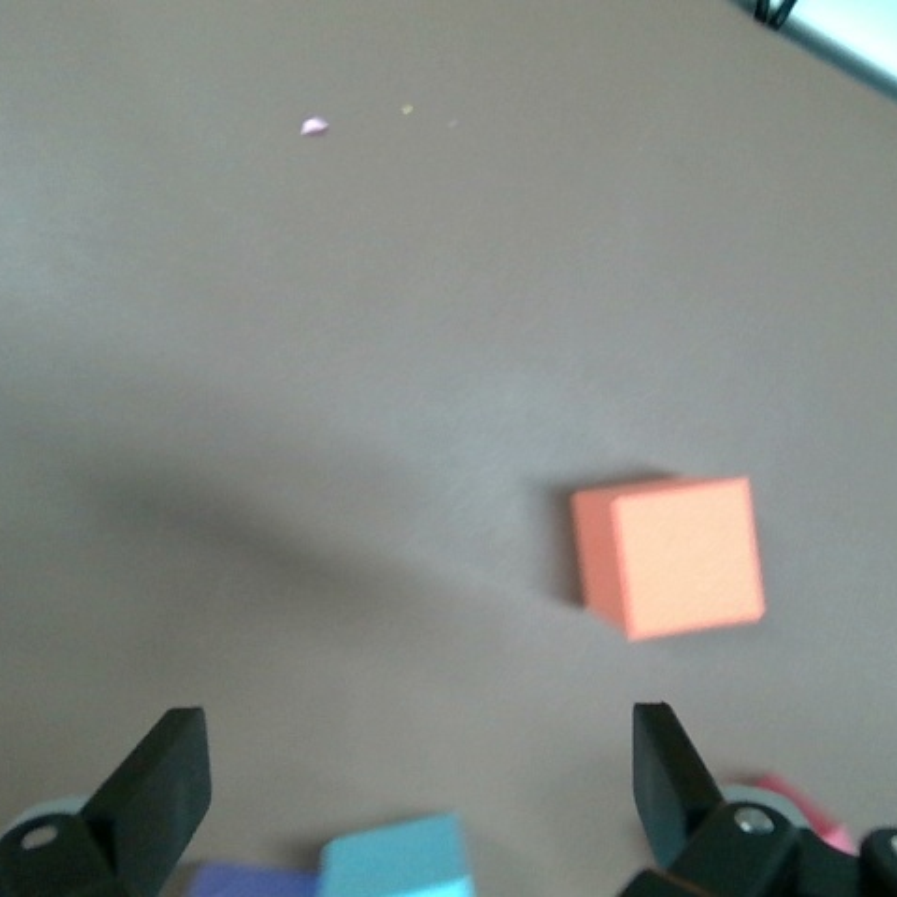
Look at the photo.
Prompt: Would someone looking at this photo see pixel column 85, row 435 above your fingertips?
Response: Yes.

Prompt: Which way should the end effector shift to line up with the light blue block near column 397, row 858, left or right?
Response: Easy: left.

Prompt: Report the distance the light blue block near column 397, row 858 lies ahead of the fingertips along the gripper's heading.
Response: Close to 13.9 centimetres.

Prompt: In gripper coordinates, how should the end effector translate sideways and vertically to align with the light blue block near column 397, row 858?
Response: It's 2.0 centimetres left and 13.7 centimetres down.

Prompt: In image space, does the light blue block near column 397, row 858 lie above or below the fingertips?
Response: The light blue block near column 397, row 858 appears below the fingertips in the image.

